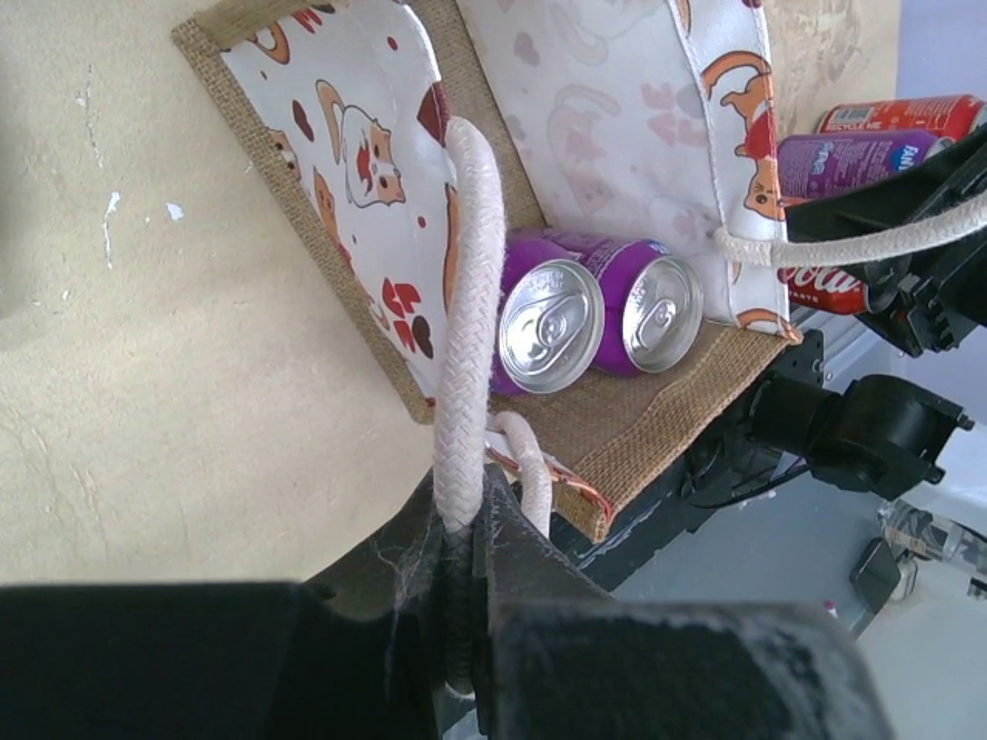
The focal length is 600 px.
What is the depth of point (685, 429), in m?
0.249
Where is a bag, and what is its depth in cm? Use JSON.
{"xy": [625, 114], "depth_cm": 26.8}
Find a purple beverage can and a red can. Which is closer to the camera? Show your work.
Purple beverage can: pixel (549, 327), depth ≈ 23.6 cm
Red can: pixel (953, 116), depth ≈ 41.5 cm
Comparison: 23.6 < 41.5
Closer to the camera: purple beverage can
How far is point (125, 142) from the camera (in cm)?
23.4
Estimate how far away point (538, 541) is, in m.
0.092
